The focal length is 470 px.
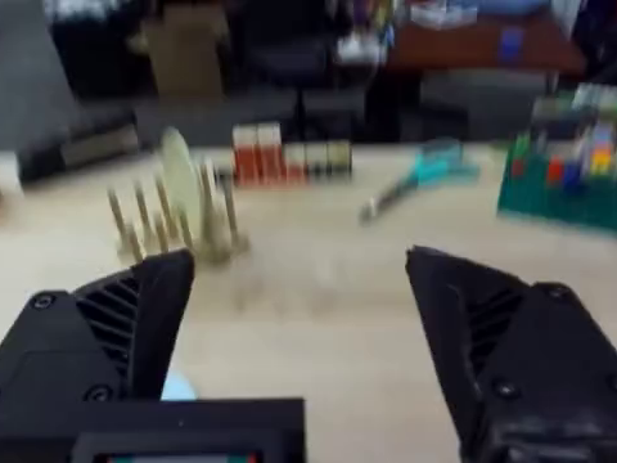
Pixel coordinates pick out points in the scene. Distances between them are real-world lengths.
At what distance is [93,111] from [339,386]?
10.956 feet

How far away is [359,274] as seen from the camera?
0.470 meters

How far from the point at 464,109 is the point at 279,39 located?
1.139 meters

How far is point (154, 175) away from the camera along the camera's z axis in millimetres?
644

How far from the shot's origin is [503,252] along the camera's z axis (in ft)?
1.600

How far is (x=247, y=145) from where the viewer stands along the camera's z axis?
22.93 inches

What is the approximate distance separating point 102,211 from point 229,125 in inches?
93.76

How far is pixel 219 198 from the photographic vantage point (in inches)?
23.19

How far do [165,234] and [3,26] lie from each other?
6225 millimetres

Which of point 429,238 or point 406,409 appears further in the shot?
point 429,238

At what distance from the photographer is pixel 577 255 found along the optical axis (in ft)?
1.575

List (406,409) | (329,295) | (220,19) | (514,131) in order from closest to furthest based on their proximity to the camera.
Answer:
(406,409) → (329,295) → (514,131) → (220,19)

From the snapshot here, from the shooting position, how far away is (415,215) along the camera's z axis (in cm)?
54.5

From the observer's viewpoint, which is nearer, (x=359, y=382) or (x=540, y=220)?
(x=359, y=382)

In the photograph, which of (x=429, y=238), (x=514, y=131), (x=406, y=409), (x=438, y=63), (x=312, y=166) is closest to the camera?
(x=406, y=409)

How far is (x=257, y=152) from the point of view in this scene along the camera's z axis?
0.588 m

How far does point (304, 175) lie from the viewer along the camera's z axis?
0.612 m

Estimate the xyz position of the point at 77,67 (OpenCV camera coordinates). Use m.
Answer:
(-1.575, -1.120, 3.151)

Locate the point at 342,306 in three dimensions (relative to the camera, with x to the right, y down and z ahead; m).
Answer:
(0.031, 0.069, 0.436)

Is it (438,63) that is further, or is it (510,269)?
(438,63)

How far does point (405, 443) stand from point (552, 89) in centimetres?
307.7

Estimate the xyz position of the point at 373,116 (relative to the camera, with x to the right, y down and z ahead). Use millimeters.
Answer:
(210, -375, 1531)

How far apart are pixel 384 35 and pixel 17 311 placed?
1299 millimetres
